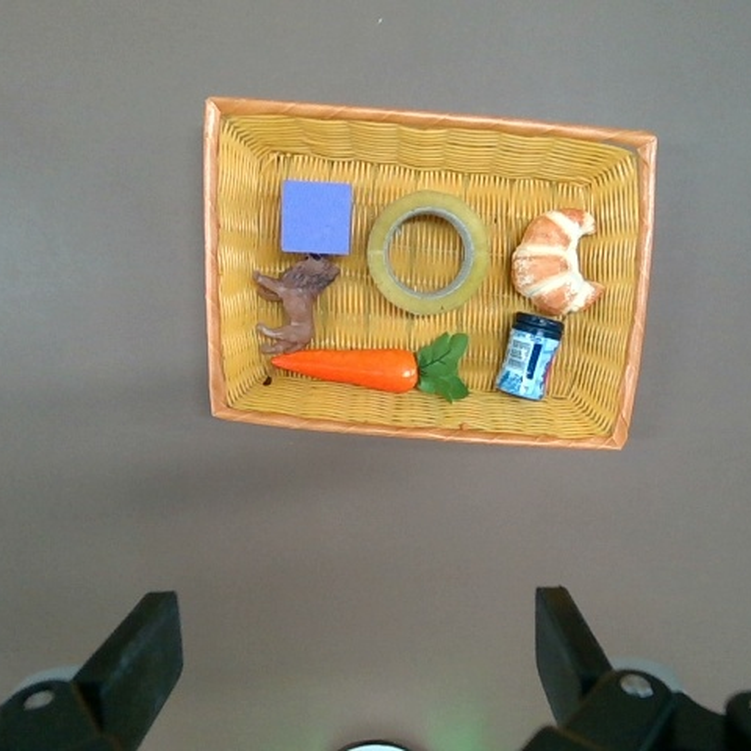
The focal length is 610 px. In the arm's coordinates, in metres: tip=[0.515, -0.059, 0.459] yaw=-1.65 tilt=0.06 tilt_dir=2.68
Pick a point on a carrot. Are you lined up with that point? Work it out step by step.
Carrot: pixel (393, 371)
Going straight down, the gripper lands at: (393, 365)
Gap right in the image: about 0.000 m
Gap up in the image: about -0.006 m
Image right, in the arm's axes = (cos(yaw), sin(yaw)) = (cos(-1.65), sin(-1.65)) = (-0.079, -0.997)
Image up, in the arm's axes = (-sin(yaw), cos(yaw)) = (0.997, -0.079)
Move = gap right * image right + gap up * image up = 0.000 * (-0.079, -0.997) + (-0.006) * (0.997, -0.079) = (-0.006, 0.000) m
Goal = tip + move = (0.515, -0.059) + (-0.006, 0.000) = (0.509, -0.059) m
Distance to move = sqrt((-0.006)^2 + 0.000^2) = 0.006 m
Lined up (within 0.02 m)? 0.006 < 0.02, so yes
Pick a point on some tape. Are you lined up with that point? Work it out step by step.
Tape: pixel (446, 207)
Going straight down, the gripper lands at: (393, 365)
Gap right in the image: about 0.052 m
Gap up in the image: about 0.146 m
Image right, in the arm's axes = (cos(yaw), sin(yaw)) = (cos(-1.65), sin(-1.65)) = (-0.079, -0.997)
Image up, in the arm's axes = (-sin(yaw), cos(yaw)) = (0.997, -0.079)
Move = gap right * image right + gap up * image up = 0.052 * (-0.079, -0.997) + 0.146 * (0.997, -0.079) = (0.141, -0.063) m
Goal = tip + move = (0.515, -0.059) + (0.141, -0.063) = (0.656, -0.122) m
Distance to move = sqrt(0.141^2 + (-0.063)^2) = 0.154 m
Lined up (within 0.02 m)? 0.154 >= 0.02, so no
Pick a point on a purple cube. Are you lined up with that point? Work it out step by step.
Purple cube: pixel (313, 207)
Going straight down, the gripper lands at: (393, 365)
Gap right in the image: about -0.066 m
Gap up in the image: about 0.145 m
Image right, in the arm's axes = (cos(yaw), sin(yaw)) = (cos(-1.65), sin(-1.65)) = (-0.079, -0.997)
Image up, in the arm's axes = (-sin(yaw), cos(yaw)) = (0.997, -0.079)
Move = gap right * image right + gap up * image up = -0.066 * (-0.079, -0.997) + 0.145 * (0.997, -0.079) = (0.150, 0.054) m
Goal = tip + move = (0.515, -0.059) + (0.150, 0.054) = (0.665, -0.005) m
Distance to move = sqrt(0.150^2 + 0.054^2) = 0.159 m
Lined up (within 0.02 m)? 0.159 >= 0.02, so no
